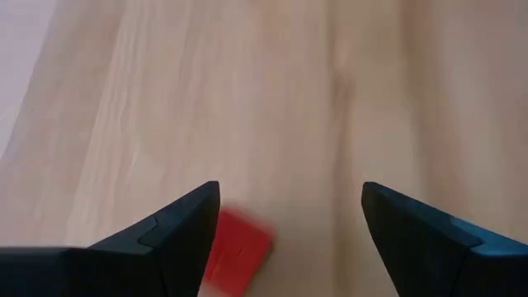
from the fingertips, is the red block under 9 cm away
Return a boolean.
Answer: True
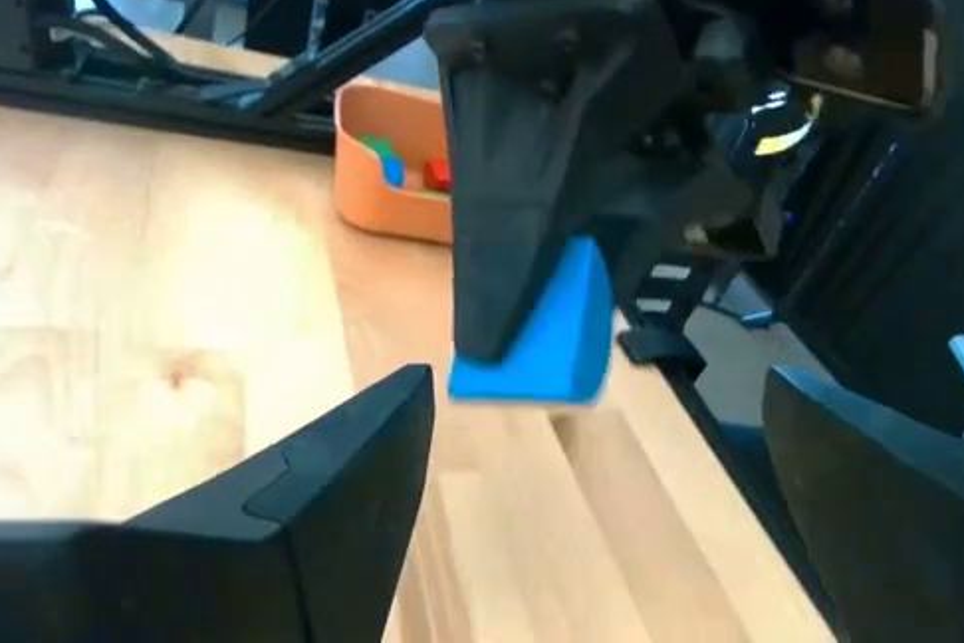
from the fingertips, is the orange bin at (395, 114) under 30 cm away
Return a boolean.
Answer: False
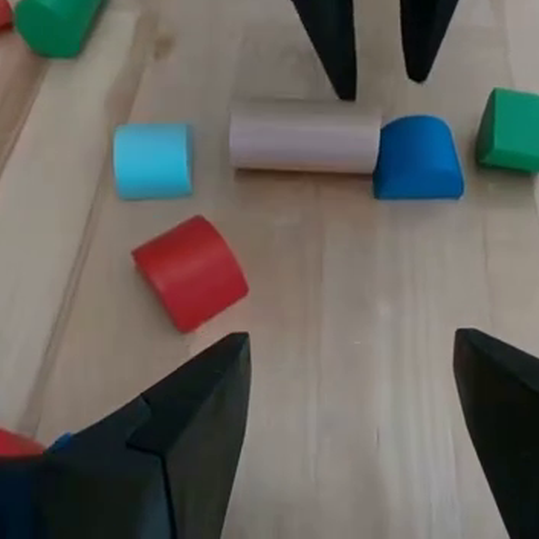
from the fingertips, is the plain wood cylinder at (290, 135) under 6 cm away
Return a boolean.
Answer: False
